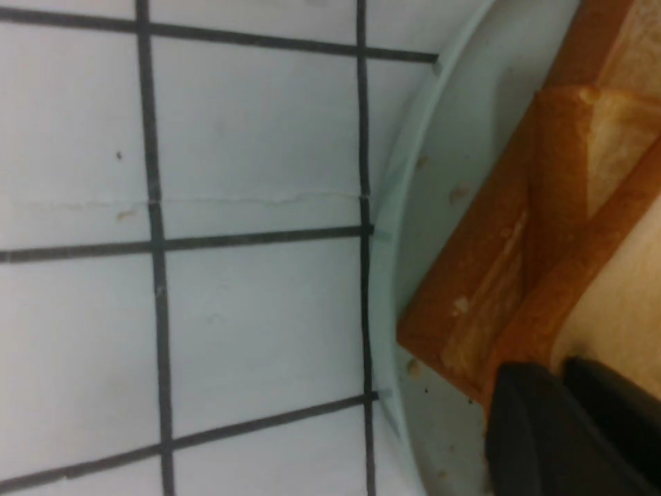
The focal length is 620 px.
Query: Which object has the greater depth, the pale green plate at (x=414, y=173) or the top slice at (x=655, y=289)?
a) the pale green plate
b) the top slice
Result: a
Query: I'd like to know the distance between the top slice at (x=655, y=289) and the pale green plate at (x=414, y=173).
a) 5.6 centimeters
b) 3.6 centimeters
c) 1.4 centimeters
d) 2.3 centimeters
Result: a
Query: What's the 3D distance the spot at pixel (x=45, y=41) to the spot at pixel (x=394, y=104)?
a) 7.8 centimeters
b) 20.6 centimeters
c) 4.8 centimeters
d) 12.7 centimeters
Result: a
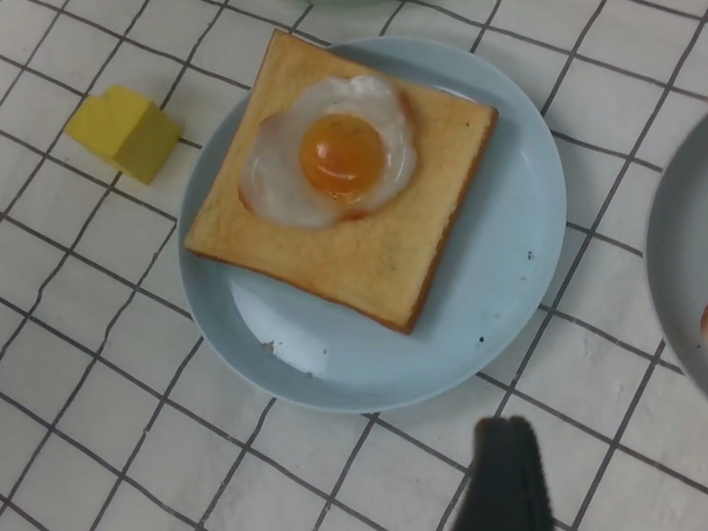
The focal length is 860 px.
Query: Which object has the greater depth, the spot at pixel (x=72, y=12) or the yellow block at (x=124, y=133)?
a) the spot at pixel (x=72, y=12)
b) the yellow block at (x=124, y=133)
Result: a
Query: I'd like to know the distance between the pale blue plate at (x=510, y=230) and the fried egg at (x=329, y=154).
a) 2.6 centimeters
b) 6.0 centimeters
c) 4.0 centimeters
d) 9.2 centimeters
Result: d
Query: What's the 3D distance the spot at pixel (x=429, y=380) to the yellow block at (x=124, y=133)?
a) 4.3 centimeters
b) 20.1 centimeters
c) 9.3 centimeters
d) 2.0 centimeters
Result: b
